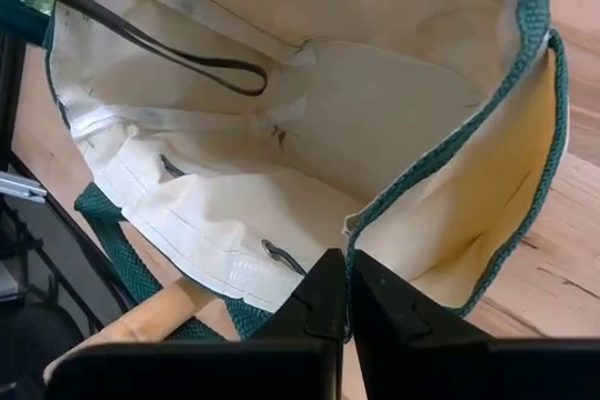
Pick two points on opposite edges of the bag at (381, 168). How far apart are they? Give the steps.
Real size ≈ 18.7 cm
Endpoints: (90, 168), (555, 168)
Size in the image = 555 - 90 = 465 px
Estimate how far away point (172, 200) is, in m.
0.154
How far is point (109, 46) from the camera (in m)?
0.161
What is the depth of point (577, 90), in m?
0.181
